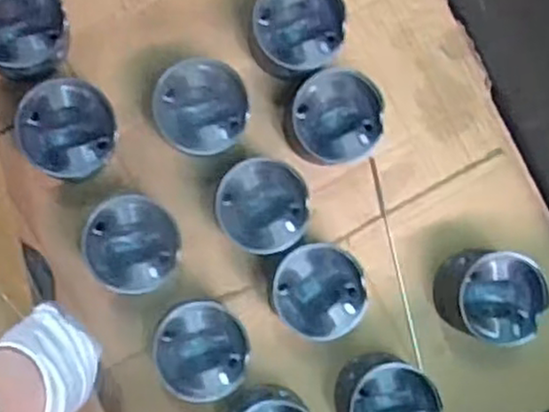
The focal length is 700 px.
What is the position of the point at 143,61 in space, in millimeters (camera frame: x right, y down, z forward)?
(-132, -145, 701)

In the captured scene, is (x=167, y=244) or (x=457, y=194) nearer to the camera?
(x=167, y=244)

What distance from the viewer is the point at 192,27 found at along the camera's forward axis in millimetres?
700

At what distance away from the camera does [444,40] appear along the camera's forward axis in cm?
72.7

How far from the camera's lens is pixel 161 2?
695mm

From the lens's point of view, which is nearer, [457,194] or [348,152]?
[348,152]

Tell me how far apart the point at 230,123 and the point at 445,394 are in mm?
361

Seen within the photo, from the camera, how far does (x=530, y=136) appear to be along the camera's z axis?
0.729 metres

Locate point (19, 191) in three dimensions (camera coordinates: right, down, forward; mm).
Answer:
(-250, -14, 683)

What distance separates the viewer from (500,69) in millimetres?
717

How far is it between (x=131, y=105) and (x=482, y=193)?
0.377 m

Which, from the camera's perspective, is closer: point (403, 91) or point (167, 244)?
point (167, 244)

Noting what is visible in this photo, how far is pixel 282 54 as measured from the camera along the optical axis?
0.667 meters

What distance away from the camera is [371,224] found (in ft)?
2.412

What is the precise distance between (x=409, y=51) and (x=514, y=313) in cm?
28.3

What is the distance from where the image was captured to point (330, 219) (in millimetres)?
740

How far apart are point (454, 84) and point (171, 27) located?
0.976 feet

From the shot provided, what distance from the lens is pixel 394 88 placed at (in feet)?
2.404

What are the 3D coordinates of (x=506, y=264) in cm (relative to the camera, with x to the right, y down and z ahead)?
(22.0, 5.5, 67.2)

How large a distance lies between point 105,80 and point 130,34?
0.173 feet

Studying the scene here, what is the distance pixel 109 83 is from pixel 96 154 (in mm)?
100
